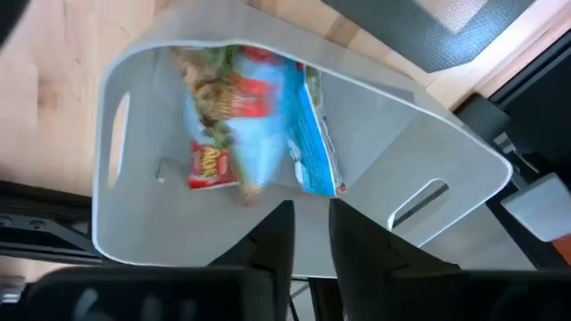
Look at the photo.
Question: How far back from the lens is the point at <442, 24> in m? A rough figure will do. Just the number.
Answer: 0.17

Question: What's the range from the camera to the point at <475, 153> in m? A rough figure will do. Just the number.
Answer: 0.16

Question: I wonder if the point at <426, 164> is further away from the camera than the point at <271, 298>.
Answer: Yep.

